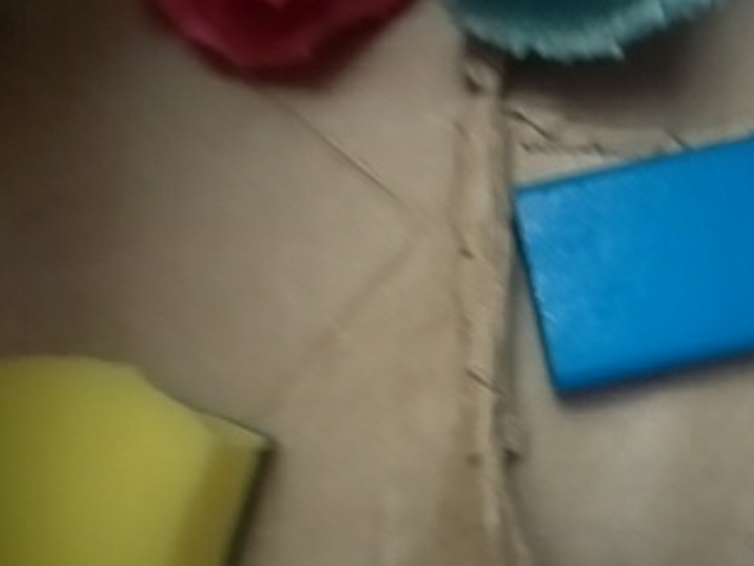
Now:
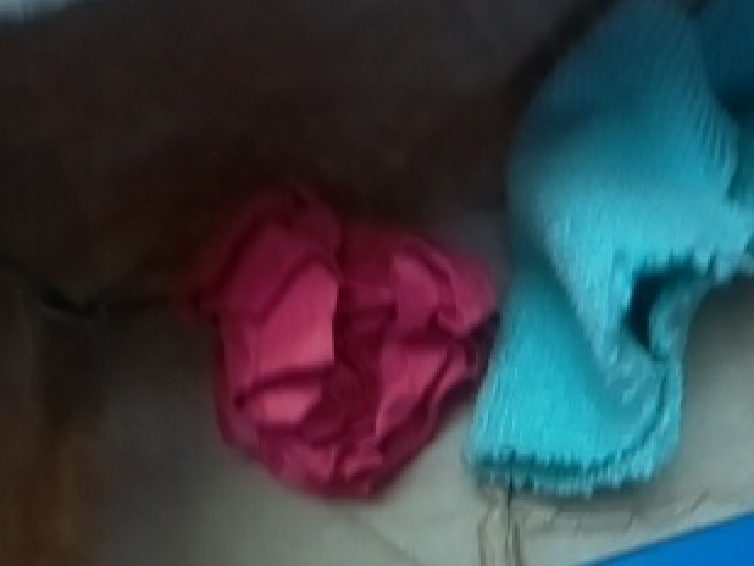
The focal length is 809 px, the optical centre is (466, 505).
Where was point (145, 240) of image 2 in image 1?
out of view
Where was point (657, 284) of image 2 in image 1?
out of view
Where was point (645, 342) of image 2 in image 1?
out of view
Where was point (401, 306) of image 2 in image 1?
out of view
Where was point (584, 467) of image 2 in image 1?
out of view
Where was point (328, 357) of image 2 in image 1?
out of view
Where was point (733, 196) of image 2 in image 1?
out of view
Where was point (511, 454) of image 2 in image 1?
out of view
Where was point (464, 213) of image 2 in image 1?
out of view
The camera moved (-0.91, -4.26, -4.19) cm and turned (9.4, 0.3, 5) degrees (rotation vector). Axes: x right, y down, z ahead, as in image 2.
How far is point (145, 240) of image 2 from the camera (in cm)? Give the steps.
In image 1: out of view, so can't triangulate
Depth ≈ 16.3 cm
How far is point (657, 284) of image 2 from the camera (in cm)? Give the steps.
In image 1: out of view, so can't triangulate
Depth ≈ 13.2 cm
